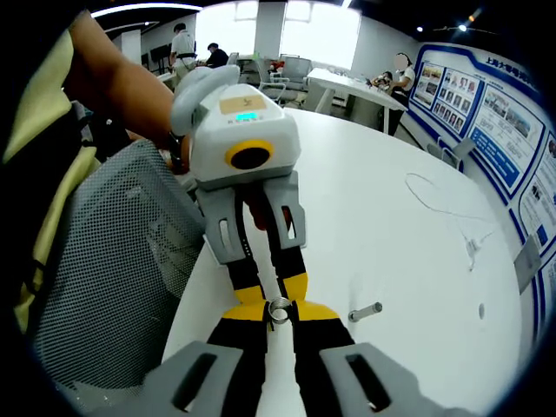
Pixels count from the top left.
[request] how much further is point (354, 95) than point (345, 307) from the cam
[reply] 220.2 centimetres
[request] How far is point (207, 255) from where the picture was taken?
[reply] 23.2 centimetres
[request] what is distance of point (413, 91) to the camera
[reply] 259.0 centimetres
